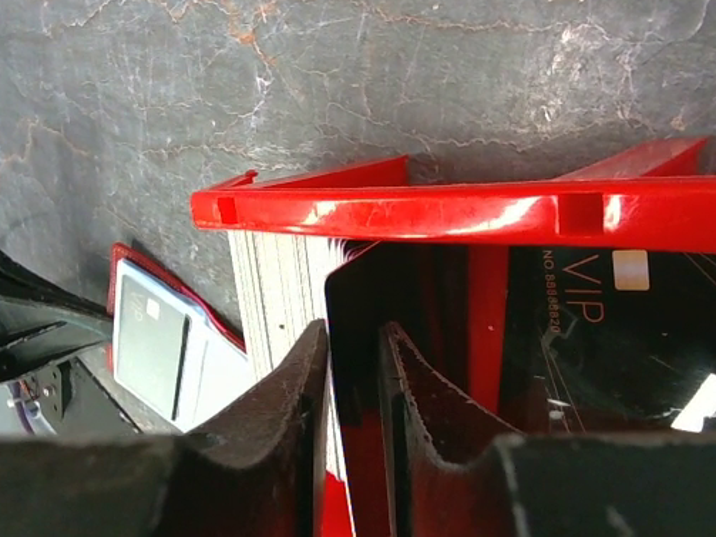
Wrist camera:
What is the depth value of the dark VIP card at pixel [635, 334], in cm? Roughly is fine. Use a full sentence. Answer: The camera is separated from the dark VIP card at pixel [635, 334] by 15 centimeters.
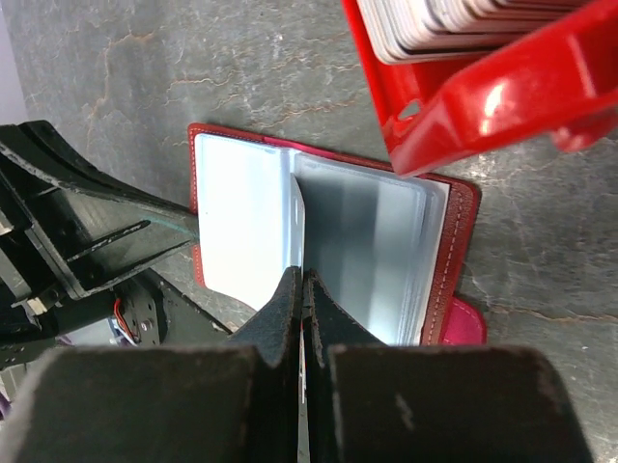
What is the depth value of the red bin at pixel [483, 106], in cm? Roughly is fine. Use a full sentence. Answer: The camera is separated from the red bin at pixel [483, 106] by 4 centimeters.
